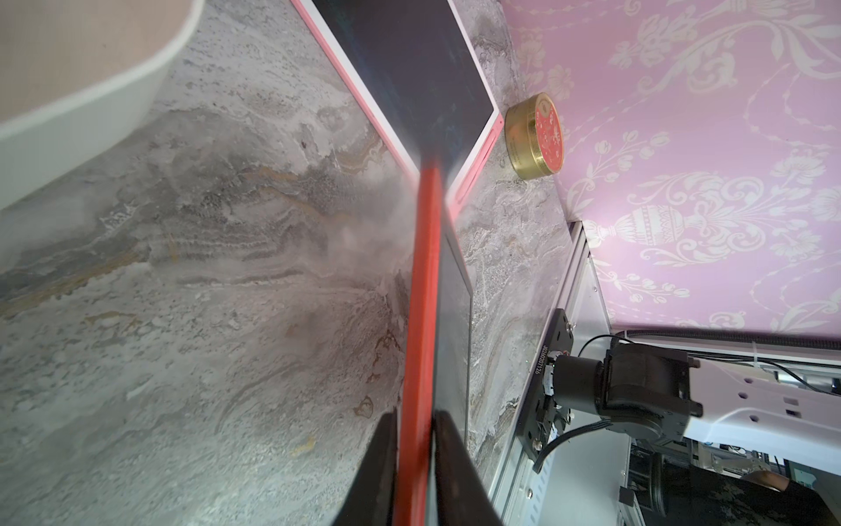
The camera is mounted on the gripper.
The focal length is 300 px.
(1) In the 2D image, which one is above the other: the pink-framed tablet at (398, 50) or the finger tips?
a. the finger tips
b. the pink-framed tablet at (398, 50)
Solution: b. the pink-framed tablet at (398, 50)
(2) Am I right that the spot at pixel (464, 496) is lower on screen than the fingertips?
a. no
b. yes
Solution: b. yes
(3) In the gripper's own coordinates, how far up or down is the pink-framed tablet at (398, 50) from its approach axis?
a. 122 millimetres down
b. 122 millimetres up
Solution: b. 122 millimetres up
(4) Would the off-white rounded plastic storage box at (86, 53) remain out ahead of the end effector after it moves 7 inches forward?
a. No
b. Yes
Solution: a. No
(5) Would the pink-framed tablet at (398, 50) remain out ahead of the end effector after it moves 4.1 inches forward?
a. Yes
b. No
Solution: a. Yes
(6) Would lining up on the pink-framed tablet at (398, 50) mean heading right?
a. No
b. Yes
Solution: a. No
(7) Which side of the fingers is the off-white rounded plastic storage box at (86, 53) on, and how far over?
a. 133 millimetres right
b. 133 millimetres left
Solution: b. 133 millimetres left
